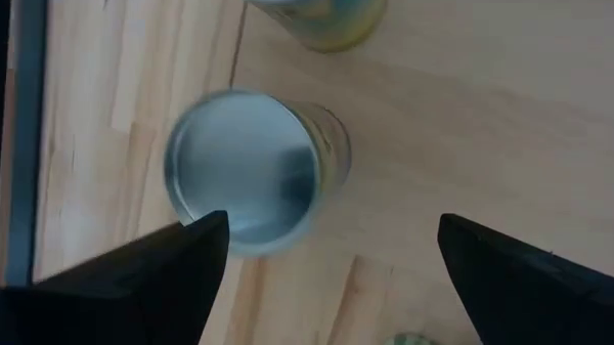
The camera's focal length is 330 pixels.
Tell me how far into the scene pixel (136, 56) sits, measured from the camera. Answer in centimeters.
Maybe 29.7 centimeters.
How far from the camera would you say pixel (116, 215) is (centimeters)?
It's roughly 32.8 centimeters from the lens.
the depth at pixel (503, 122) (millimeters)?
It's about 191 millimeters away.
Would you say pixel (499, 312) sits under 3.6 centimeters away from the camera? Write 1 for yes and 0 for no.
0
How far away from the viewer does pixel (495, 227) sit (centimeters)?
Pixel (495, 227) sits about 20.1 centimeters away.
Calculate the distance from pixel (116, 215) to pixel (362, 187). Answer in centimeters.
My estimate is 25.3 centimeters.
